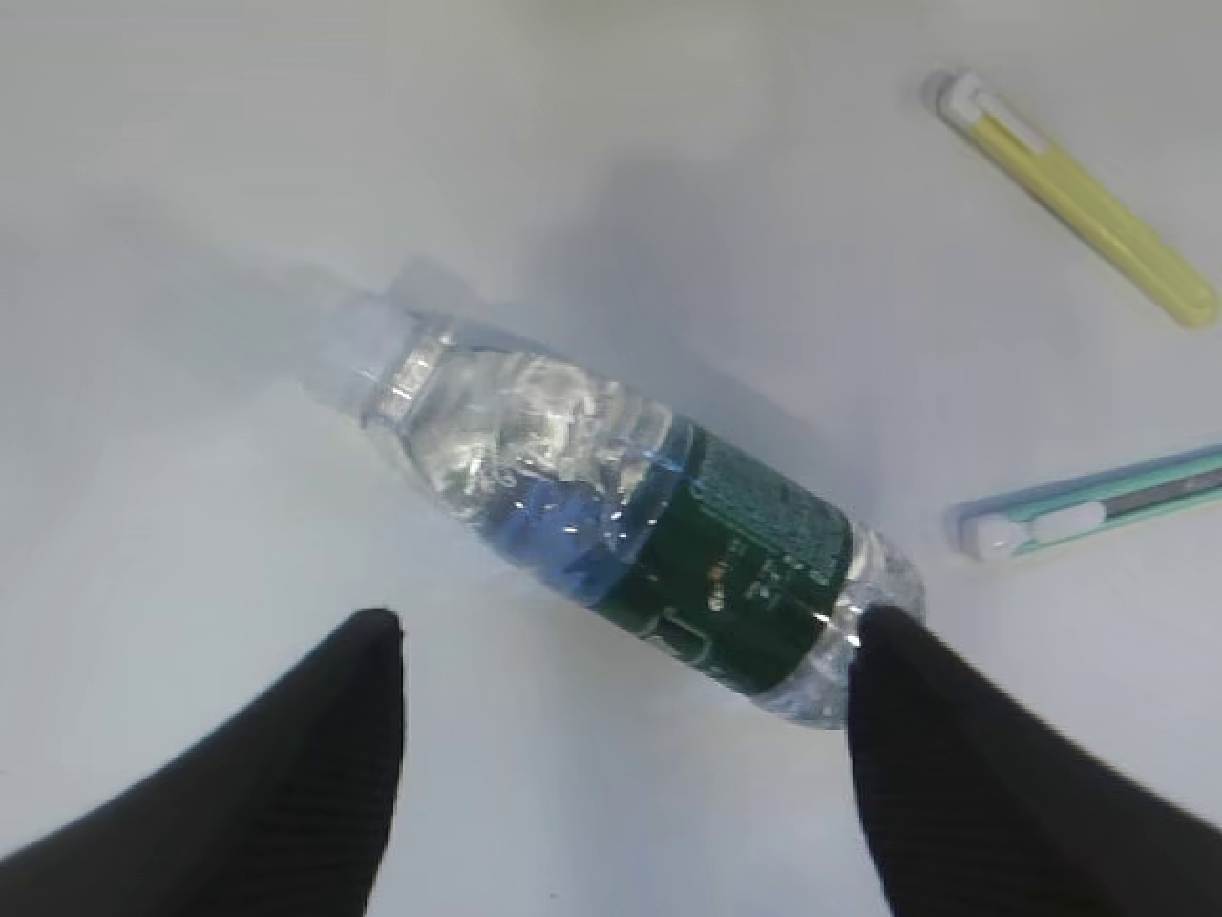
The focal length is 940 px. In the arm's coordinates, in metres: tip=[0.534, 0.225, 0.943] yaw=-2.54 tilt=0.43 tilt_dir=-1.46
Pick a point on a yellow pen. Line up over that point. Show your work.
Yellow pen: pixel (1033, 161)
Spot straight below the gripper: (520, 554)
Offset right in the picture ≈ 0.174 m
Offset up in the picture ≈ 0.123 m
Picture right, in the arm's axes = (cos(yaw), sin(yaw)) = (cos(-2.54), sin(-2.54)) = (-0.824, -0.566)
Picture up, in the arm's axes = (-sin(yaw), cos(yaw)) = (0.566, -0.824)
Move = offset right * picture right + offset up * picture up = 0.174 * (-0.824, -0.566) + 0.123 * (0.566, -0.824) = (-0.074, -0.200) m
Goal = tip + move = (0.534, 0.225) + (-0.074, -0.200) = (0.460, 0.025) m
Length of the move = sqrt((-0.074)^2 + (-0.200)^2) = 0.213 m
Lined up before the move (within 0.02 m)? 0.213 >= 0.02, so no
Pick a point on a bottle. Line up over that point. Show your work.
Bottle: pixel (596, 488)
Spot straight below the gripper: (520, 554)
Offset right in the picture ≈ 0.018 m
Offset up in the picture ≈ 0.018 m
Picture right, in the arm's axes = (cos(yaw), sin(yaw)) = (cos(-2.54), sin(-2.54)) = (-0.824, -0.566)
Picture up, in the arm's axes = (-sin(yaw), cos(yaw)) = (0.566, -0.824)
Move = offset right * picture right + offset up * picture up = 0.018 * (-0.824, -0.566) + 0.018 * (0.566, -0.824) = (-0.005, -0.025) m
Goal = tip + move = (0.534, 0.225) + (-0.005, -0.025) = (0.529, 0.200) m
Length of the move = sqrt((-0.005)^2 + (-0.025)^2) = 0.025 m
Lined up before the move (within 0.02 m)? 0.025 >= 0.02, so no
